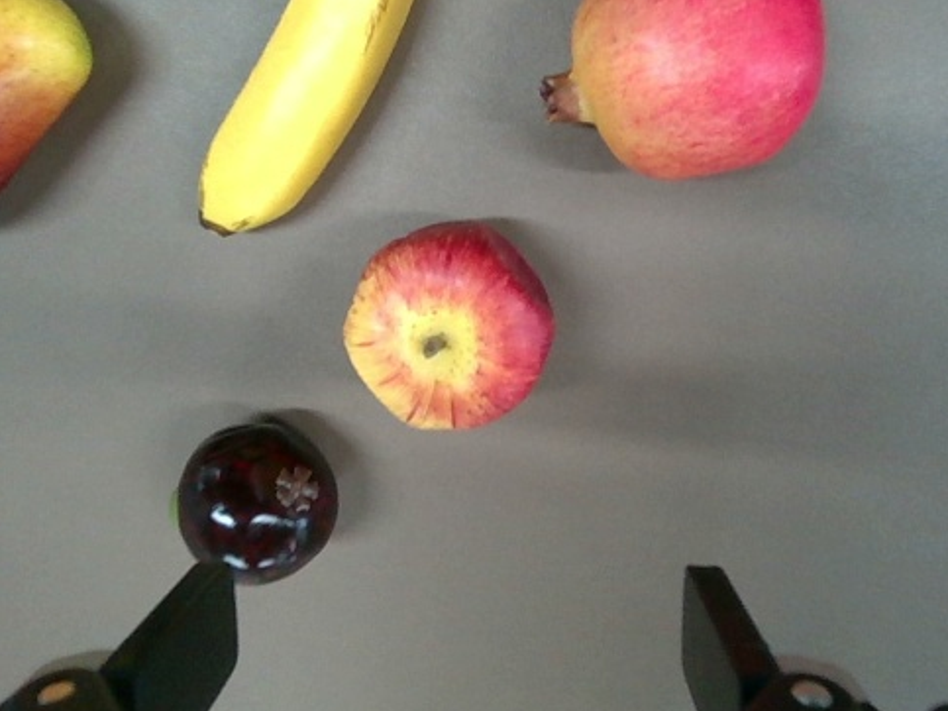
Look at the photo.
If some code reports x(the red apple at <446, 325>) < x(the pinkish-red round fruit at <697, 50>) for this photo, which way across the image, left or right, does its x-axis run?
right
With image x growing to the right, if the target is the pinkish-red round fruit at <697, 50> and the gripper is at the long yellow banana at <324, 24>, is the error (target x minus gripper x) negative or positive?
positive
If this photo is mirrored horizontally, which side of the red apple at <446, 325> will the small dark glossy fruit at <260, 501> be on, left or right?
right
